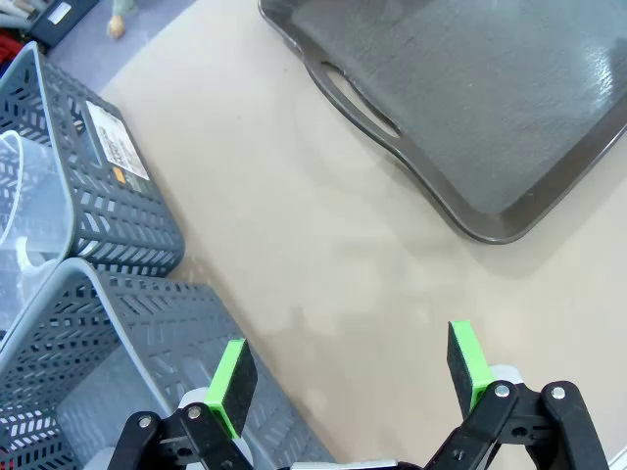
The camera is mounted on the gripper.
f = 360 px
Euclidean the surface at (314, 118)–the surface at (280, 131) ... 3 centimeters
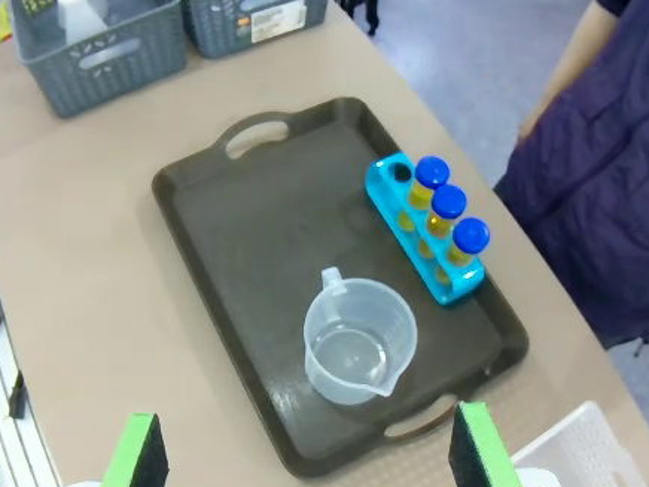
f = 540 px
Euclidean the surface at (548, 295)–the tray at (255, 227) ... 35 centimeters
